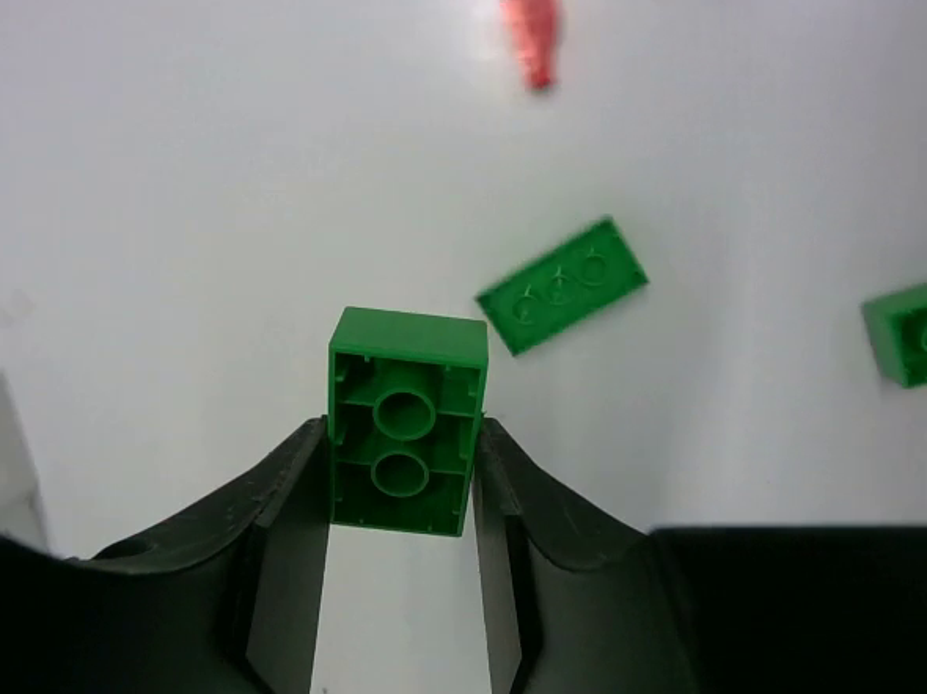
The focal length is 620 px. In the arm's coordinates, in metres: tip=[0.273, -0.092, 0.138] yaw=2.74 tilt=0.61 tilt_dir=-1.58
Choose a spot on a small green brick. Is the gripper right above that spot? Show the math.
Small green brick: pixel (893, 317)
Spot straight below the gripper: (402, 435)
Offset right in the picture ≈ 0.150 m
Offset up in the picture ≈ 0.006 m
Picture right, in the arm's axes = (cos(yaw), sin(yaw)) = (cos(2.74), sin(2.74)) = (-0.920, 0.391)
Picture up, in the arm's axes = (-sin(yaw), cos(yaw)) = (-0.391, -0.920)
Move = offset right · picture right + offset up · picture up = 0.150 · (-0.920, 0.391) + 0.006 · (-0.391, -0.920) = (-0.140, 0.053) m
Target = tip + move = (0.273, -0.092) + (-0.140, 0.053) = (0.133, -0.039) m
Distance to move = √((-0.140)² + 0.053²) = 0.150 m
Lined up (within 0.02 m)? 0.150 ≥ 0.02, so no
